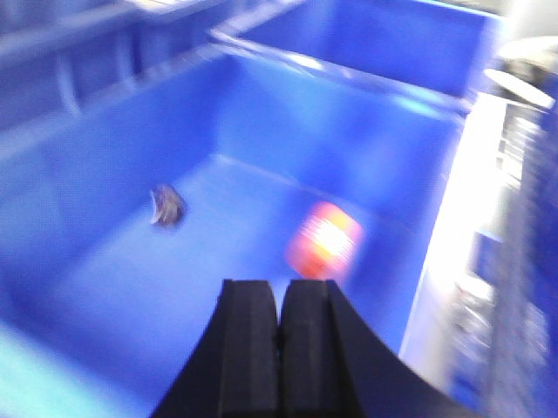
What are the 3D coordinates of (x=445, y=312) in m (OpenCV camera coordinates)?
(0.166, 0.119, 0.434)

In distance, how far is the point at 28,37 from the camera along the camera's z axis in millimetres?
464

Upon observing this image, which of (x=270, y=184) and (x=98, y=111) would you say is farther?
(x=270, y=184)

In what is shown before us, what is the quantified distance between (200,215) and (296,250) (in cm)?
12.0

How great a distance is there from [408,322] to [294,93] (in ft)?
1.082

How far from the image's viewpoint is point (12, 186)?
1.095ft

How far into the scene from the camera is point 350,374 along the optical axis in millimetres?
74

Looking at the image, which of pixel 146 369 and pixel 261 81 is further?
pixel 261 81

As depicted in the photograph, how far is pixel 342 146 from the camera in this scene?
1.723 feet

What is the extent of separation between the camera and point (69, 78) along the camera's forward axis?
1.698 feet

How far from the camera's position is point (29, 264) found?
0.376 meters

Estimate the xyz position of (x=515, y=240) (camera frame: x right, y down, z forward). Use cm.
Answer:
(30.3, 6.1, 55.6)

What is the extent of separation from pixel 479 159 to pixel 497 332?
1.347ft

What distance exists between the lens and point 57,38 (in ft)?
1.587

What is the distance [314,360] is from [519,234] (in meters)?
0.571

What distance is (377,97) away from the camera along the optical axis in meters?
0.479

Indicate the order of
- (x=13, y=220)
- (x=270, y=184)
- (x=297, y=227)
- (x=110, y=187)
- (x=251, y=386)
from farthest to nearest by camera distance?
(x=270, y=184) → (x=297, y=227) → (x=110, y=187) → (x=13, y=220) → (x=251, y=386)

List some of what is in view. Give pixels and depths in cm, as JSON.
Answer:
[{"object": "blue bin", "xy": [349, 114], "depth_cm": 49.7}]
